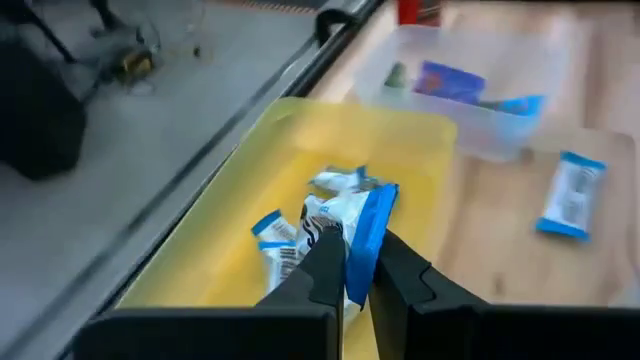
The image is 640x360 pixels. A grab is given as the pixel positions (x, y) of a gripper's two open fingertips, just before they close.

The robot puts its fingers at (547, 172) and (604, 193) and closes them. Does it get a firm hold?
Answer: Yes

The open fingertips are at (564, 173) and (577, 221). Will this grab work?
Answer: No

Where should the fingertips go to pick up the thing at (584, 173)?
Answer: [[537, 185], [606, 208]]

